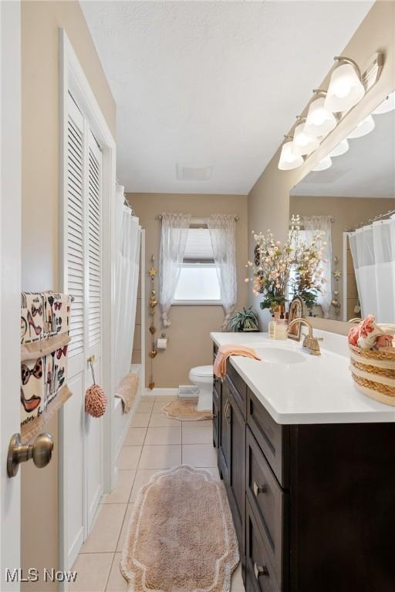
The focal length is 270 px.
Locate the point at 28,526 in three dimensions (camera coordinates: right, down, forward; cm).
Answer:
(-51, 70, 83)

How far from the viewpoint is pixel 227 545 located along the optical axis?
4.41 ft

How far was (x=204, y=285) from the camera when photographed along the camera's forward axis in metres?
3.52

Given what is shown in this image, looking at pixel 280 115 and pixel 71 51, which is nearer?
pixel 71 51

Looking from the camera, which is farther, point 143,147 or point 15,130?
point 143,147

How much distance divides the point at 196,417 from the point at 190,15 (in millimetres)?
2985

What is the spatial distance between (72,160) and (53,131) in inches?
9.2

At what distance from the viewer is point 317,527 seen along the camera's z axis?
703 millimetres

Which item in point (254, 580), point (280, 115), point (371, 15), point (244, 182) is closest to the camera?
point (254, 580)

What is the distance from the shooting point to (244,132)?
2.14 m

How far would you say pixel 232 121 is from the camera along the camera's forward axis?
2.03 meters

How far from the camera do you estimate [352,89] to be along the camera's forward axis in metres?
1.25

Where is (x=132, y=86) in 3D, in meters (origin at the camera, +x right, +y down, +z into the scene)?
(-0.41, -1.32, 1.72)

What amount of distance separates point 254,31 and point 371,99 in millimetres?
668

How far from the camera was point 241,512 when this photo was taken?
1.21 metres

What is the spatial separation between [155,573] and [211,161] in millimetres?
2912

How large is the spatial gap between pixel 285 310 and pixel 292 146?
45.7 inches

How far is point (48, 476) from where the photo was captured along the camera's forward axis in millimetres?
953

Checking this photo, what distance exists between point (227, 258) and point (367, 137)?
215cm

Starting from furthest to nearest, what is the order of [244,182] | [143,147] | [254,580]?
[244,182] > [143,147] > [254,580]

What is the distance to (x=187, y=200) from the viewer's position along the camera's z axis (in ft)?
11.2

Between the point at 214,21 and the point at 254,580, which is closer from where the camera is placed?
the point at 254,580

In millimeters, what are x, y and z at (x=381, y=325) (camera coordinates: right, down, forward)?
(690, 111, 1023)
